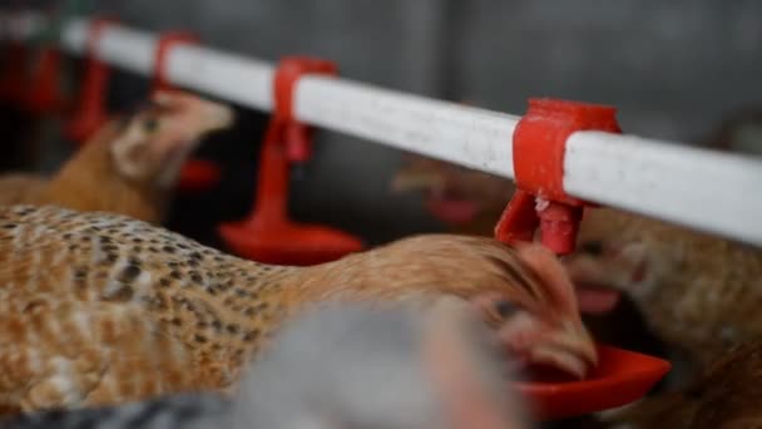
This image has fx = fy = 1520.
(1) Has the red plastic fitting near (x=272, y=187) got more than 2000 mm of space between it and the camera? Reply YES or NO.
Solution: NO
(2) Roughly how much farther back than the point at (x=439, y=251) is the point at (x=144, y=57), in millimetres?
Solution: Depth difference is 386 mm.
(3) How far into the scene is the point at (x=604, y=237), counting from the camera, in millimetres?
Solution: Close to 893 mm.
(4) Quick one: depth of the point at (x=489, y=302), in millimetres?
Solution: That's 584 mm.
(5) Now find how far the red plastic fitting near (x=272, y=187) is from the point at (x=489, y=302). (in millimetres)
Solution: Around 276 mm, point to point.
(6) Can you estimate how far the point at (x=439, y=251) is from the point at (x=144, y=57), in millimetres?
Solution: Around 442 mm.
